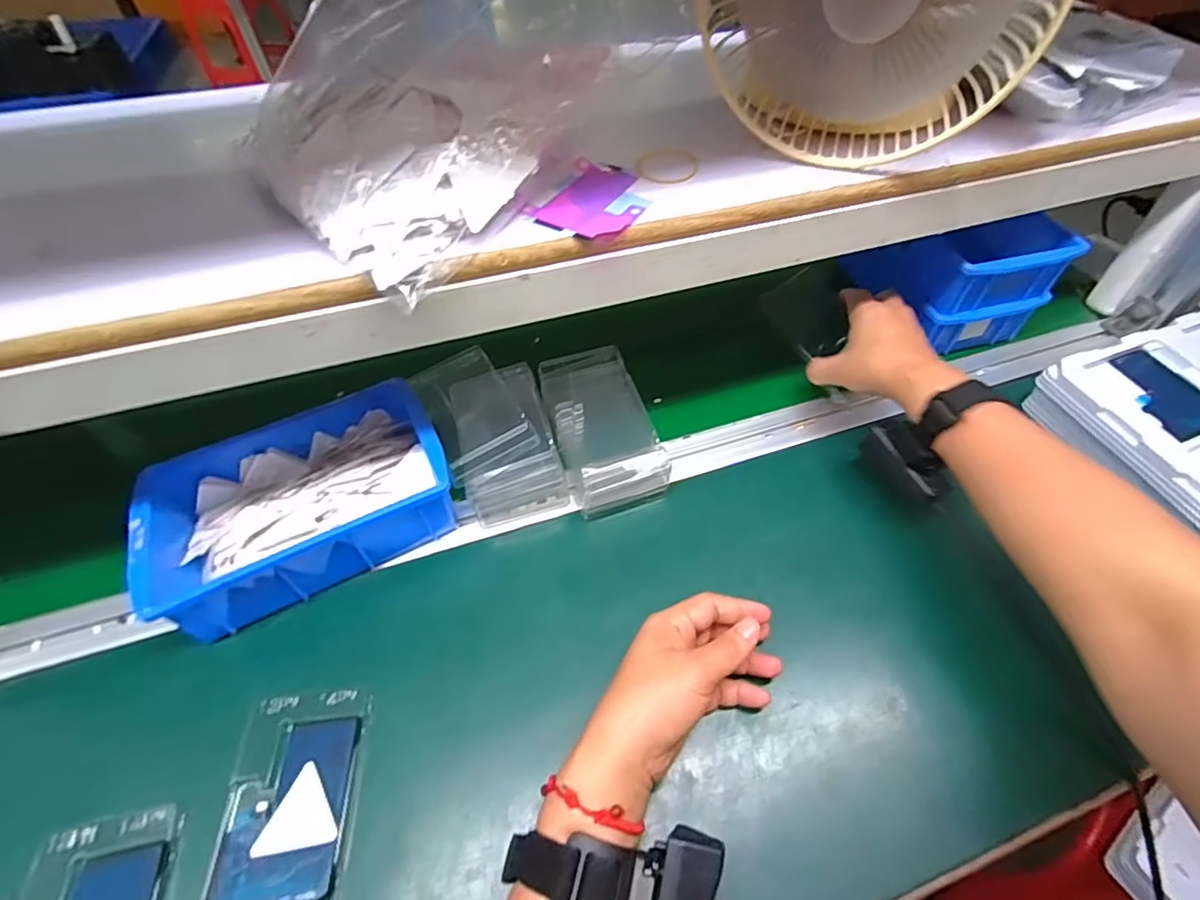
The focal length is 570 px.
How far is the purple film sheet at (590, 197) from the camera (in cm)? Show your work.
Edge pixels: (531, 216), (649, 202)
True size ≈ 7.5 cm
Size in pixels = sqrt((649 - 531)^2 + (216 - 202)^2) = 119 px
Distance = focal length * true size / size in pixels = 570 * 7.5 / 119 = 35.9 cm
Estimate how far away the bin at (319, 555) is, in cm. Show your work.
Edge pixels: (126, 578), (447, 461)
True size ≈ 26.9 cm
Size in pixels = sqrt((447 - 126)^2 + (578 - 461)^2) = 342 px
Distance = focal length * true size / size in pixels = 570 * 26.9 / 342 = 44.8 cm
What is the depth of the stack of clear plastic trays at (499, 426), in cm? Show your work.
Edge pixels: (461, 352), (531, 515)
True size ≈ 15.3 cm
Size in pixels = sqrt((531 - 461)^2 + (515 - 352)^2) = 177 px
Distance = focal length * true size / size in pixels = 570 * 15.3 / 177 = 49.3 cm
